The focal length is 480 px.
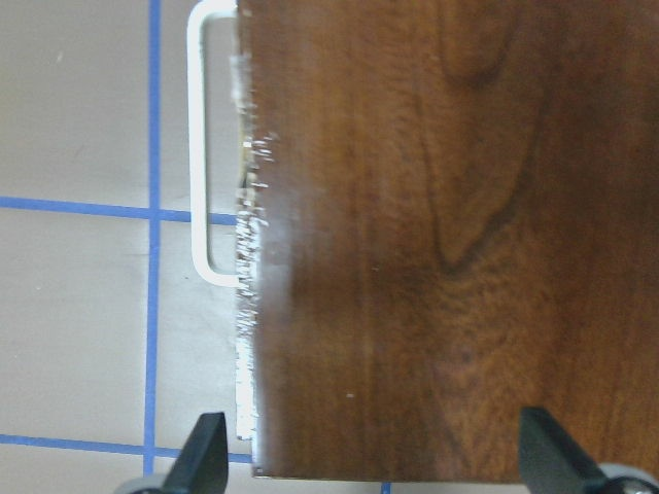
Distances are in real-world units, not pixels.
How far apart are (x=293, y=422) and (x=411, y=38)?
197mm

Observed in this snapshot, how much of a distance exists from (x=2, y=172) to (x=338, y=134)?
370mm

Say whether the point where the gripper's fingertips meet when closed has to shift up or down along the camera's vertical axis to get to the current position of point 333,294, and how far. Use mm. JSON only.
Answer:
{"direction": "up", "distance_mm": 35}

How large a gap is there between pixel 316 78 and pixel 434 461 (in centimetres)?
20.3

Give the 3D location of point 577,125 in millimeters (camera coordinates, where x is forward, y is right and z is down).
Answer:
(227, 116, -59)

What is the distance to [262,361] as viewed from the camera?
24.2 cm

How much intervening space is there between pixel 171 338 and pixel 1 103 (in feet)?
0.858

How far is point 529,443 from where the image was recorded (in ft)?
0.451

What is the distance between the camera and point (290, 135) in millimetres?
226

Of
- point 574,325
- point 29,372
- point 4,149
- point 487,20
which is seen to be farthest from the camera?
point 29,372

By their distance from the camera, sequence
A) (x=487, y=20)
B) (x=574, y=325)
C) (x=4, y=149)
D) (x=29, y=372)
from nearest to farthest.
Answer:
(x=487, y=20) < (x=574, y=325) < (x=4, y=149) < (x=29, y=372)

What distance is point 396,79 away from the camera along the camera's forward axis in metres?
0.223

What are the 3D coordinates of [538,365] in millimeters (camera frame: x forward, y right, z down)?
(245, 105, 60)

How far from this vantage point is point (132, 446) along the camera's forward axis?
1.558 ft

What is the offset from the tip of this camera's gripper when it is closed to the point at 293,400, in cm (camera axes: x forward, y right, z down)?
(8.6, -3.2, 2.1)

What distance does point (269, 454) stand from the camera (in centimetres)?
25.0

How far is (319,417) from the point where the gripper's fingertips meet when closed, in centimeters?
9.4

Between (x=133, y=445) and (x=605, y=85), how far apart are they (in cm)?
49.4

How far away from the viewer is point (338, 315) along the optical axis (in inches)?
9.44

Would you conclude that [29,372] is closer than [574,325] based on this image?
No

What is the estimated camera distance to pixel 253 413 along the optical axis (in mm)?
247

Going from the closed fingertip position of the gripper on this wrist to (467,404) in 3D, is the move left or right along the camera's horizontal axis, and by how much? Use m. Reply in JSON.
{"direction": "right", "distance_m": 0.058}

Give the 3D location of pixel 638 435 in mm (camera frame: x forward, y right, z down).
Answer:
(251, 162, 99)

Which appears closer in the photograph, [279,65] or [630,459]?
[279,65]

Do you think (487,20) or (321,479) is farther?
(321,479)

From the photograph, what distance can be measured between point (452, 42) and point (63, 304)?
1.364 feet

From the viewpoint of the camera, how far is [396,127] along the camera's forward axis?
226mm
